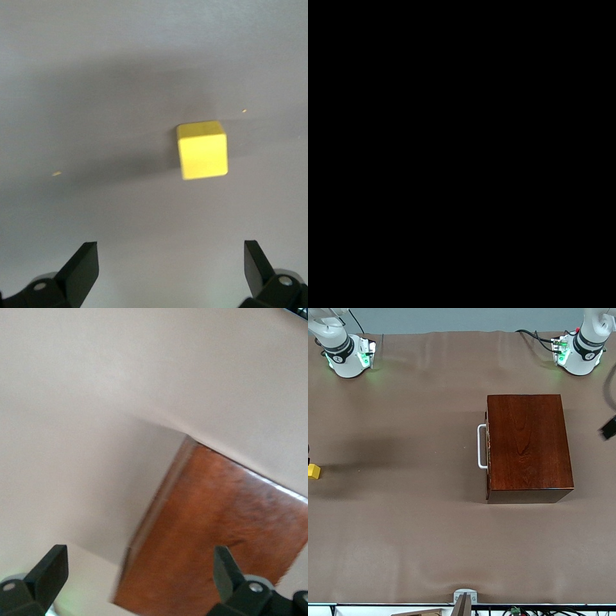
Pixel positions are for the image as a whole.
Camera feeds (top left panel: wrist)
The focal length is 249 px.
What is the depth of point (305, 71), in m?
0.275
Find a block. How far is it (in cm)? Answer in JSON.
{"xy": [203, 148], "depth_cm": 25.5}
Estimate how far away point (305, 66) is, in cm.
27.3
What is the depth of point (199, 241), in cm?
37.7
